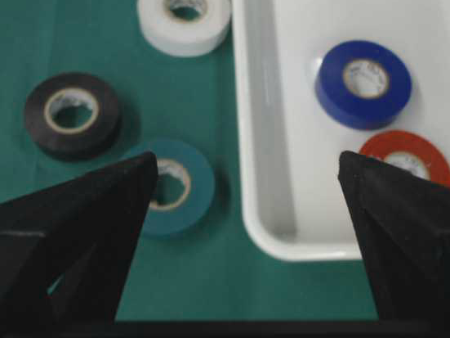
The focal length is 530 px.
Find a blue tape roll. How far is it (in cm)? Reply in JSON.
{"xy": [363, 83], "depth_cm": 42.8}
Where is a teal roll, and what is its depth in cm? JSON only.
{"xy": [171, 187], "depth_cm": 37.9}
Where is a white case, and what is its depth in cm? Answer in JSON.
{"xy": [278, 92], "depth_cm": 42.6}
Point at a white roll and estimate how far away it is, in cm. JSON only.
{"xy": [184, 11], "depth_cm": 45.3}
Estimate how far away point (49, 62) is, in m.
0.414
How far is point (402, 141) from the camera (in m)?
0.395
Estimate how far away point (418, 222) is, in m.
0.096
